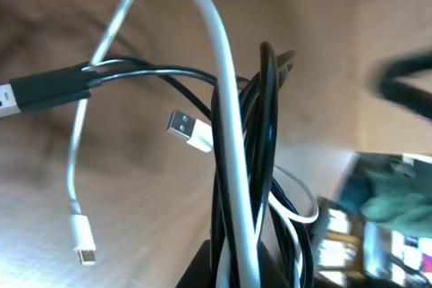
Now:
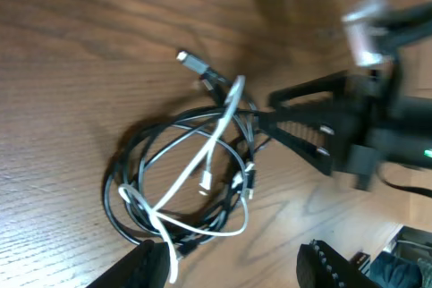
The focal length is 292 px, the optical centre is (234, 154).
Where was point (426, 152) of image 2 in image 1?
moved
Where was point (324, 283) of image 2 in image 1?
on the gripper
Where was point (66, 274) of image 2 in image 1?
out of view
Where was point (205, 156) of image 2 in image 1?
[66, 175]
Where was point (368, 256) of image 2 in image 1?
[327, 198]
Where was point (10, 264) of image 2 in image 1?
out of view
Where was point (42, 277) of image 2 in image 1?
out of view
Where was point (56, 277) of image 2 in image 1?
out of view
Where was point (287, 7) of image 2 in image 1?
out of view
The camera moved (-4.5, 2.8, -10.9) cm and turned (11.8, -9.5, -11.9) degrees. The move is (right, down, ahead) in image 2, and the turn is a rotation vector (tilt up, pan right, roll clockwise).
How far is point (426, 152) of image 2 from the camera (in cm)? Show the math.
In image 1: it moved, so can't triangulate
Estimated depth ≈ 21.0 cm
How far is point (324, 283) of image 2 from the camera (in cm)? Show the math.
In image 1: it moves with the camera, so can't triangulate
Estimated depth ≈ 8.1 cm
